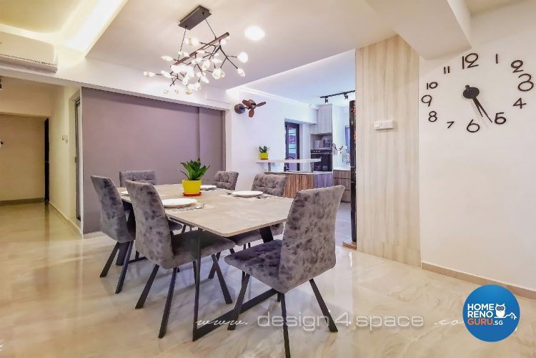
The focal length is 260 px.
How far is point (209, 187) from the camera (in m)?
2.914
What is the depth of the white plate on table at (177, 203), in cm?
186.7
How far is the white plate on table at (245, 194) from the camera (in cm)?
229.3
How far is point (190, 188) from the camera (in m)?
2.377
